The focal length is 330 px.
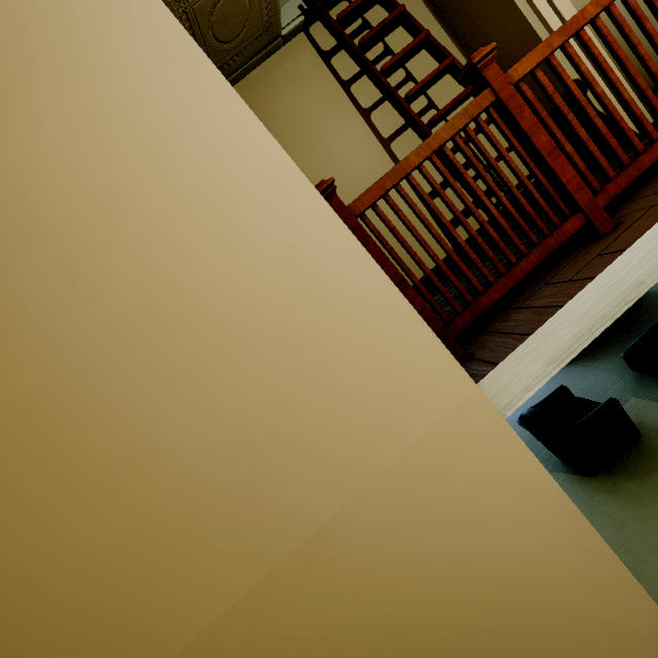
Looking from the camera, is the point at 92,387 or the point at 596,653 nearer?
the point at 92,387

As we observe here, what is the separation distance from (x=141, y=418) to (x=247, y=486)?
476 millimetres

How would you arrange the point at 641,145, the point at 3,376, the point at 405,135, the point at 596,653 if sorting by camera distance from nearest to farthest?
the point at 3,376
the point at 596,653
the point at 641,145
the point at 405,135

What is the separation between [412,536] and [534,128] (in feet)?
6.40

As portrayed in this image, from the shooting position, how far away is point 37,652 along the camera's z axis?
1226 millimetres

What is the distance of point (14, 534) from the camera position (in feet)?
3.95

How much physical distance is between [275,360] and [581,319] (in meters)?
1.29

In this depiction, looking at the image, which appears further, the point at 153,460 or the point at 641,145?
the point at 641,145

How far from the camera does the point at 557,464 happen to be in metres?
4.37

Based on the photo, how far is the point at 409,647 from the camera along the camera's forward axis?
4.45 ft

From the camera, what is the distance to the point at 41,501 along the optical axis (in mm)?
1210

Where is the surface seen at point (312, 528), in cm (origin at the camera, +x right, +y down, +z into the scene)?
(-7, 79, 130)

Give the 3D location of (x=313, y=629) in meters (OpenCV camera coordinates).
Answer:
(-0.06, 1.20, 1.32)

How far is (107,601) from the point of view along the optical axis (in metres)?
1.24

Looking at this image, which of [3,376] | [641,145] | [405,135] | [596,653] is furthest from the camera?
[405,135]

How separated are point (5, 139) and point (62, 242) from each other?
1.31 ft

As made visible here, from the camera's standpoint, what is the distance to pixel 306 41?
10.6 ft

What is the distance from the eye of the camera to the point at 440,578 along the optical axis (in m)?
1.36

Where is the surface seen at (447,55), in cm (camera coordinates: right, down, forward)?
(103, -238, 286)

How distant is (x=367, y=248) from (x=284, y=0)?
3166 millimetres

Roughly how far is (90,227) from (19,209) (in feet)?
0.81

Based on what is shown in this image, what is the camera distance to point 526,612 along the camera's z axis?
1397mm

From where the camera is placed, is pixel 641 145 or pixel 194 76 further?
pixel 641 145
